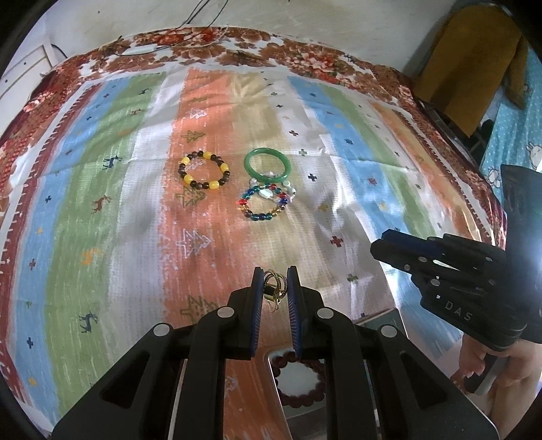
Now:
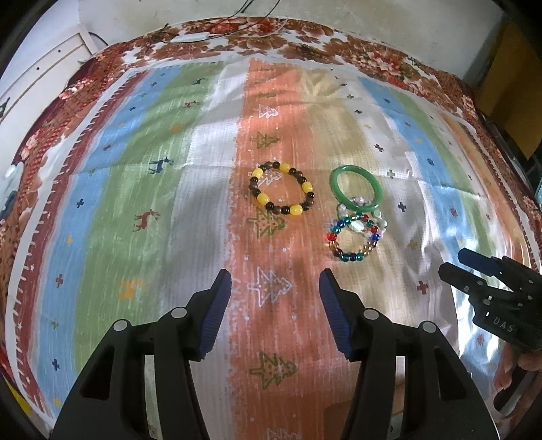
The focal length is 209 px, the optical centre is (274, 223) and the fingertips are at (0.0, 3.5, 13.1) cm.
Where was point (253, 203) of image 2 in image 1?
[181, 183]
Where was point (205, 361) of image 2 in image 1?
[144, 304]
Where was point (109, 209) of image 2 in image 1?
[72, 200]
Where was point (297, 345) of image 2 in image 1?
[218, 288]
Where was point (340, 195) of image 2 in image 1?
[252, 171]
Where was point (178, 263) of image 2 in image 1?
[124, 232]
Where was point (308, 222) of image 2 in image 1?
[224, 193]
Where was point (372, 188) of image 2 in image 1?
[283, 164]
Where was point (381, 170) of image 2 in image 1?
[293, 150]
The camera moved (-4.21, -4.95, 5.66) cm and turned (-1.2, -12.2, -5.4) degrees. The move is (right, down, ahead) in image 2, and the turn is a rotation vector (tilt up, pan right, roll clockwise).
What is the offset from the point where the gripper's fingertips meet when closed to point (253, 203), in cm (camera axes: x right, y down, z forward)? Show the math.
Same point in image 1: (181, 183)
Lens distortion: too large to triangulate
Estimated depth ~ 23.4 cm
Right of the camera = (x - centre x) * depth / focal length = (253 - 274) * 23.4 / 209 = -2.4 cm
Down from the camera = (y - centre y) * depth / focal length = (203 - 223) * 23.4 / 209 = -2.2 cm
From the fingertips = (right, down, depth) - fingertips = (-2.4, -2.2, 23.4) - (0.0, 3.5, 13.1) = (-2.4, -5.7, 10.3) cm
Between the fingers? no
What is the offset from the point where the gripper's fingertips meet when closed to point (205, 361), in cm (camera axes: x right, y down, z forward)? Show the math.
Same point in image 1: (144, 304)
Lens distortion: too large to triangulate
Estimated depth ~ 14.8 cm
Right of the camera ~ -6.2 cm
Down from the camera ~ 12.3 cm
From the fingertips = (right, down, depth) - fingertips = (-6.2, 12.3, 14.8) - (0.0, 3.5, 13.1) = (-6.2, 8.8, 1.7) cm
Between the fingers? no
